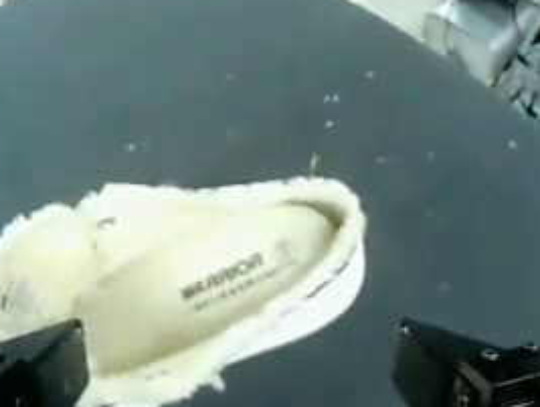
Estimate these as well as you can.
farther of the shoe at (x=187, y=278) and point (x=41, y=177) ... Point (x=41, y=177).
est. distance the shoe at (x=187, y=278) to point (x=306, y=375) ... 89 millimetres.
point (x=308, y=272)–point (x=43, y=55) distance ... 413 millimetres.
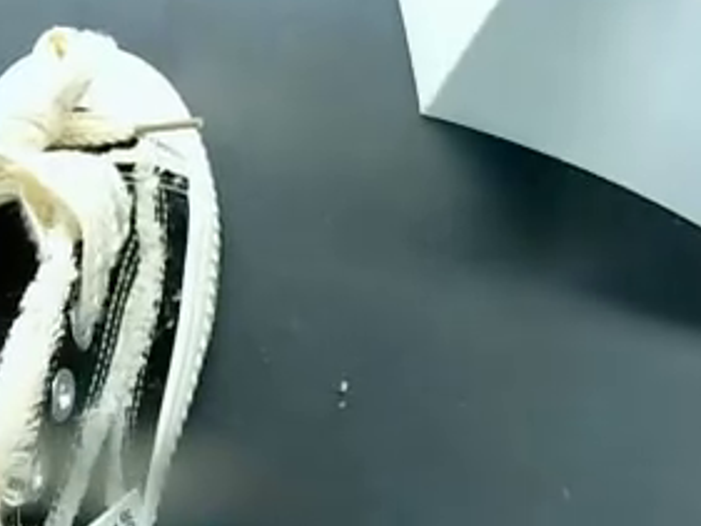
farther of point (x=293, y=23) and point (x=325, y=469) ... Point (x=293, y=23).
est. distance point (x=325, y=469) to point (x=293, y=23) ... 214 millimetres.
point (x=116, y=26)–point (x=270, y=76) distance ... 81 millimetres.
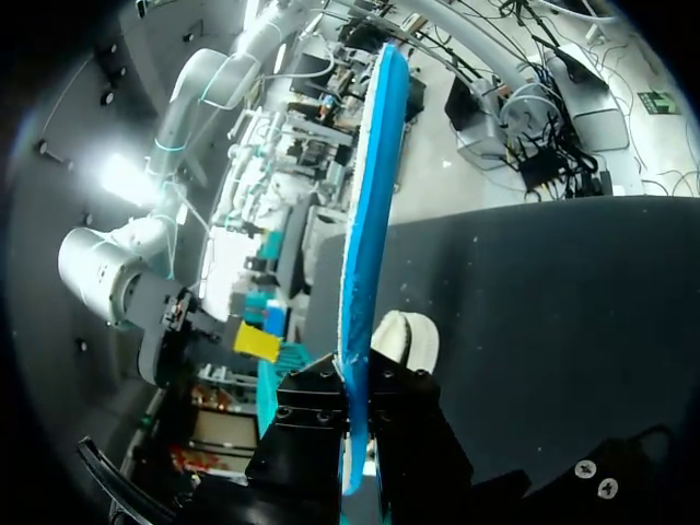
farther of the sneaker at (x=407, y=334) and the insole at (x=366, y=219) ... The sneaker.
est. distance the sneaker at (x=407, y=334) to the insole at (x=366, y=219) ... 213 millimetres.
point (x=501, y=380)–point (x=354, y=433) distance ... 165 millimetres.
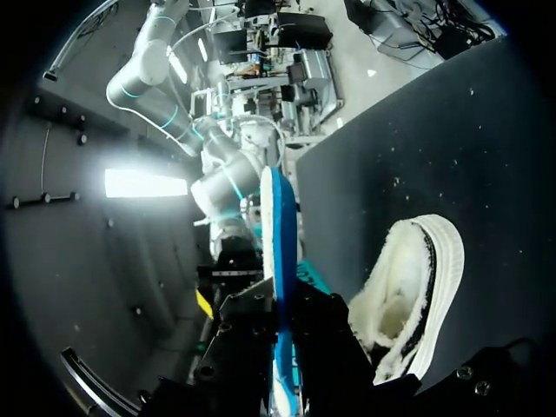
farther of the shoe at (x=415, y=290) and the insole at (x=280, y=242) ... The shoe.
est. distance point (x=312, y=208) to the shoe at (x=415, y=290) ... 457 millimetres.
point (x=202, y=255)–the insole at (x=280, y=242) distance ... 5667 millimetres.
